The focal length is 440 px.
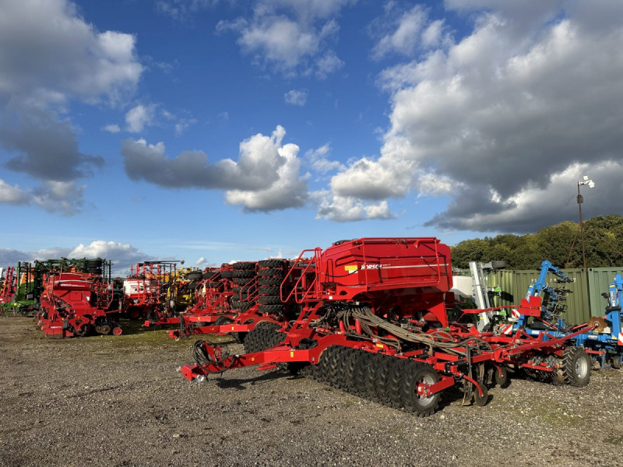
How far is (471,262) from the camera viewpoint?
14227 millimetres

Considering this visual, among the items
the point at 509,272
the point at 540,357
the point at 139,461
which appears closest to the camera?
the point at 139,461

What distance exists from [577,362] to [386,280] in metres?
3.76

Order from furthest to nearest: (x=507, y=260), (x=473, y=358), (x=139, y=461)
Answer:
1. (x=507, y=260)
2. (x=473, y=358)
3. (x=139, y=461)

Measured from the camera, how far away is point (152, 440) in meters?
5.71

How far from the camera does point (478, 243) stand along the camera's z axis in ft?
190

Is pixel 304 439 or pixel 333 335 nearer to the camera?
pixel 304 439

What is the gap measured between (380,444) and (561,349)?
4846 mm

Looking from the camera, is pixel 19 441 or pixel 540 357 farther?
pixel 540 357

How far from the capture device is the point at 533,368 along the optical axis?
27.3 feet

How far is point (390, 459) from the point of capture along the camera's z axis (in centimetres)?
511

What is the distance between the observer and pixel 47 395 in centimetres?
799

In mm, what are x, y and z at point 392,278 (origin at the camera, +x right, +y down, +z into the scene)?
(1649, 907, 8898)

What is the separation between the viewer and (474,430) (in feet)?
19.8

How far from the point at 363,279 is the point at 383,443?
350 centimetres

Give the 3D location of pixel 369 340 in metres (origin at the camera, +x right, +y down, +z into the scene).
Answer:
(1.12, 2.07, 8.51)

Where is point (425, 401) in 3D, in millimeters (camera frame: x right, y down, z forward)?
(1730, 2545, 6660)

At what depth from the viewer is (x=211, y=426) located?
6.27 metres

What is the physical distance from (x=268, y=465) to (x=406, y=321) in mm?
5323

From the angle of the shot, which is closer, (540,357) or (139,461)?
(139,461)

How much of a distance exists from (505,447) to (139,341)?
12.9 m

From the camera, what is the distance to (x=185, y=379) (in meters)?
9.09

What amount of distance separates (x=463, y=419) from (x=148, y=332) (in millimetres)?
14419
